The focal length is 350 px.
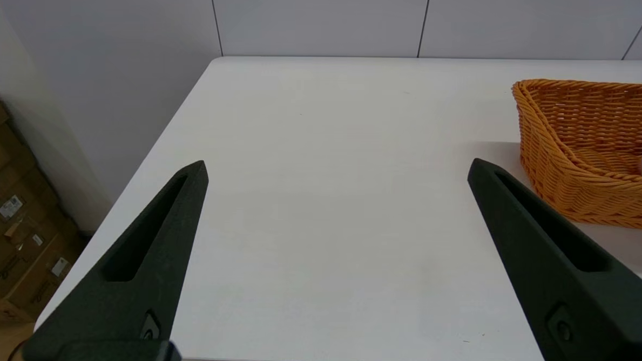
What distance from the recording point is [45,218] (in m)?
1.036

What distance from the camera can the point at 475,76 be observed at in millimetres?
653

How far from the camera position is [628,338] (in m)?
0.062

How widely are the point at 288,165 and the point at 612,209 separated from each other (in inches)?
13.67

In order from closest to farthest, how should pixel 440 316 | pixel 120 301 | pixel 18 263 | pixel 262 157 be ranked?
1. pixel 120 301
2. pixel 440 316
3. pixel 262 157
4. pixel 18 263

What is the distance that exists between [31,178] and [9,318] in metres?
0.419

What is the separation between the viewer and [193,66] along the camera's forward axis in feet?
2.399

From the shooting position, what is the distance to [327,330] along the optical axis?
11.15 inches

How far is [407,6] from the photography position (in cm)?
64.6

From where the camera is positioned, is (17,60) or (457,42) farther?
(17,60)

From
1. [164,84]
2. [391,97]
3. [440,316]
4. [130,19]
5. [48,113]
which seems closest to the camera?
[440,316]

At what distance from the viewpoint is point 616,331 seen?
0.205 feet

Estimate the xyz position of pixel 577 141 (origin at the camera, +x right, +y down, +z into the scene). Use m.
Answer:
(0.342, -0.052, 0.464)

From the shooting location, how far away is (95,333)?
0.062m

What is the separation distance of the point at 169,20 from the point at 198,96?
0.209m

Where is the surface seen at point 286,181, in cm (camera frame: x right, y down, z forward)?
(-4.2, 0.2, 42.2)

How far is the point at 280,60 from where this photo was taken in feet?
2.274

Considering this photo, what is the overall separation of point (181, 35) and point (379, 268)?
0.614 m

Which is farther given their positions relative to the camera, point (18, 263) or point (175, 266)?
point (18, 263)

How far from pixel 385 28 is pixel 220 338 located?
61.5 cm

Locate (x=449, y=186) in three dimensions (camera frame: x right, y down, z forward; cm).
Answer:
(15.4, 0.8, 41.9)

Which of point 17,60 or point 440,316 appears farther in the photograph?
point 17,60

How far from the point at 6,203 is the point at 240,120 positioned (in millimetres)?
828
